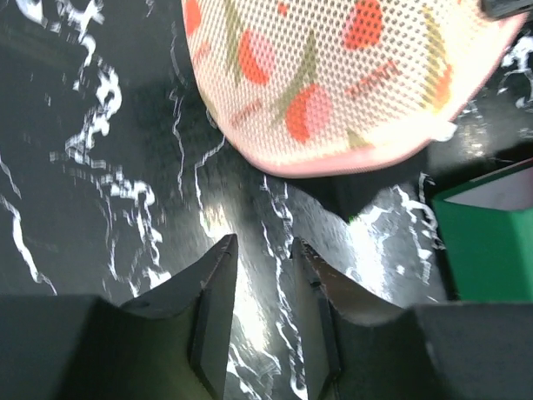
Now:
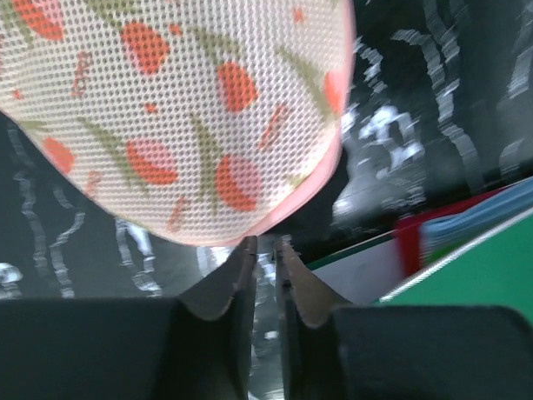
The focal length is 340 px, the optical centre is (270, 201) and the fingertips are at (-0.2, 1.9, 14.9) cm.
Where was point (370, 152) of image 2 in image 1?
[511, 80]
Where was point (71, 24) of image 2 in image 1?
out of view
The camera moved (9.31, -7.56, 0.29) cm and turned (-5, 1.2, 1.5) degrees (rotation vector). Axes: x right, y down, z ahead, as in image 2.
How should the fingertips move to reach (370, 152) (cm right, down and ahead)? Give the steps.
Same point in image 1: (511, 80)
Lens distortion: small
With the camera's turn undone = (511, 80) rotated by (5, -1.2, -1.5) degrees = (505, 41)
Disparity in x = 505 − 370 = 135 px
Pixels from centre = 505 − 270 = 235 px
Depth = (focal length × move right − pixels from centre × move ahead) ÷ disparity = (340 × 9.31 − 235 × 0.29) ÷ 135 = (3165.4 − 68.15) ÷ 135 = 3097.25 ÷ 135 = 22.9 cm
Right of the camera = (x − centre x) × depth ÷ focal length = (370 − 270) × 22.9 ÷ 340 = 6.7 cm
Down from the camera = (y − centre y) × depth ÷ focal length = (152 − 201) × 22.9 ÷ 340 = -3.3 cm
Offset = (right, down, depth) − fingertips = (6.7, -3.3, 22.9) − (-0.2, 1.9, 14.9) = (6.9, -5.2, 8.0) cm
Would closing now pinch that exact spot? no
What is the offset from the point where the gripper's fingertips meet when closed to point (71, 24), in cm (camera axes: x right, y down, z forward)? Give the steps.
Same point in image 1: out of view, so can't triangulate
Depth ≈ 15.1 cm
Right of the camera ≈ -9.0 cm
Down from the camera ≈ -8.0 cm
Offset = (right, down, depth) − fingertips = (-9.0, -8.0, 15.1) − (-0.2, 1.9, 14.9) = (-8.8, -9.9, 0.2) cm
Would closing now pinch that exact spot? no
